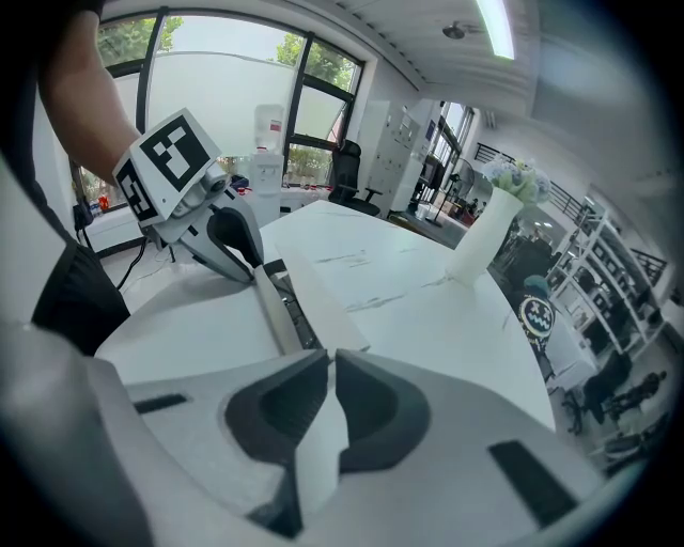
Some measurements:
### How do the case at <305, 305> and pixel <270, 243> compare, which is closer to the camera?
case at <305, 305>

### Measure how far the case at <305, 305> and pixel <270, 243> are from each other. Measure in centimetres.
17.6

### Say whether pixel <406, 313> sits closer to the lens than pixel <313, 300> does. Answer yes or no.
No.

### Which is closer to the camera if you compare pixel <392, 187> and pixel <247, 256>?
pixel <247, 256>

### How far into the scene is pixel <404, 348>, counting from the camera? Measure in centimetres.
18.3

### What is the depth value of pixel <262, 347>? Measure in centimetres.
15.1

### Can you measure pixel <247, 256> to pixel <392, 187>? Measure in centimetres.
296.3

